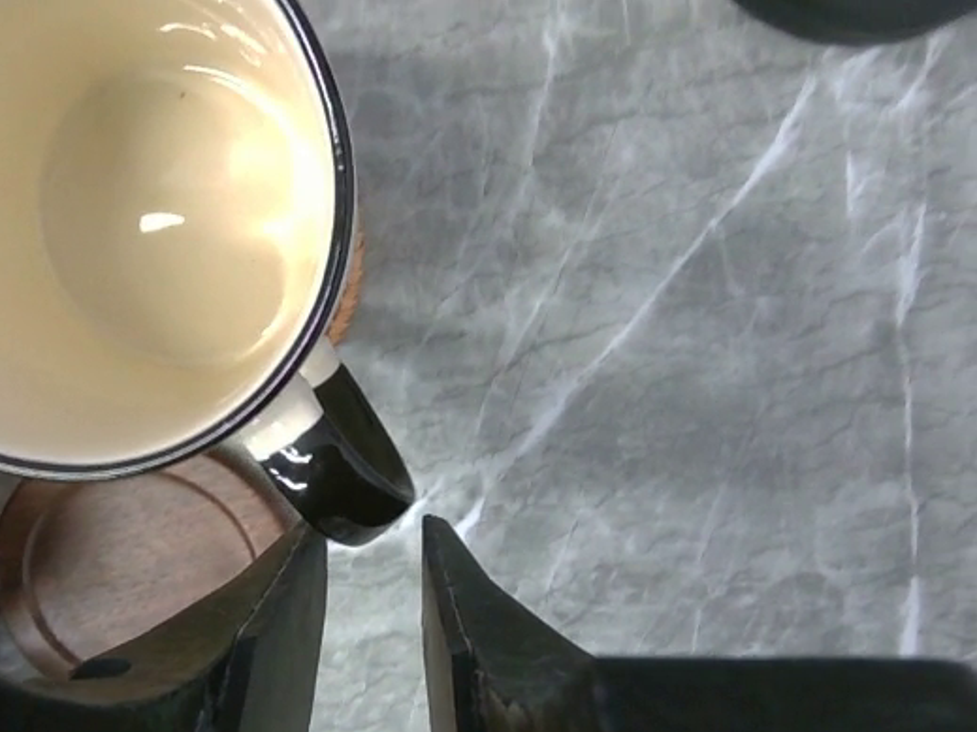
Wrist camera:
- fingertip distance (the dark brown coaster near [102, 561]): 4 inches
